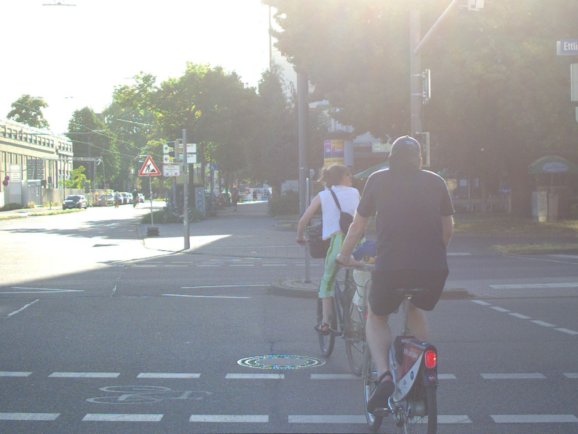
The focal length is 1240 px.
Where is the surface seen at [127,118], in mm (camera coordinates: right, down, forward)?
(-9448, -5746, 72422)

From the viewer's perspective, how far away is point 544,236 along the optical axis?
3792 cm

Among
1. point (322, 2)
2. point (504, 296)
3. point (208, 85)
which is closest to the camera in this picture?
point (504, 296)

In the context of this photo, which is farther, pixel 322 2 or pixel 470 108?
pixel 322 2

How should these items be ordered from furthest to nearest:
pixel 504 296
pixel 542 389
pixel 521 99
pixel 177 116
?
pixel 177 116 > pixel 521 99 > pixel 504 296 > pixel 542 389

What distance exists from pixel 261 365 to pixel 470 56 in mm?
26802

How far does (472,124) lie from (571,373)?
27.4m

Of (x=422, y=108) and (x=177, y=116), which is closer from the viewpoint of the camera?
(x=422, y=108)

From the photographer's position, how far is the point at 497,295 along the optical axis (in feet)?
53.2

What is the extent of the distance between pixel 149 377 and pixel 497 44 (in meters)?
27.7

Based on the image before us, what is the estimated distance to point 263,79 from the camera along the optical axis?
76.3 metres

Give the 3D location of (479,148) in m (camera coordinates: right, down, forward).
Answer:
(6.16, -2.20, 40.13)

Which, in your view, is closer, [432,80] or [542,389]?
[542,389]

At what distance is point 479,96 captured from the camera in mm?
36304

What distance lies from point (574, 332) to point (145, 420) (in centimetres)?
596

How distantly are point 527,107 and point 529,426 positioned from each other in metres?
28.5

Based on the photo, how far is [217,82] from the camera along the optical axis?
66880mm

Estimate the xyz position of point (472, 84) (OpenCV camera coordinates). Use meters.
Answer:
(5.36, -3.84, 36.14)

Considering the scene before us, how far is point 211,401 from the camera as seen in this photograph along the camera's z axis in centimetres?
900

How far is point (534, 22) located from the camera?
113 ft

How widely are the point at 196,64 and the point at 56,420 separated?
62433 mm

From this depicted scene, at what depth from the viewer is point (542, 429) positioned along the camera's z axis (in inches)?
315

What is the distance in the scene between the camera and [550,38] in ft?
113
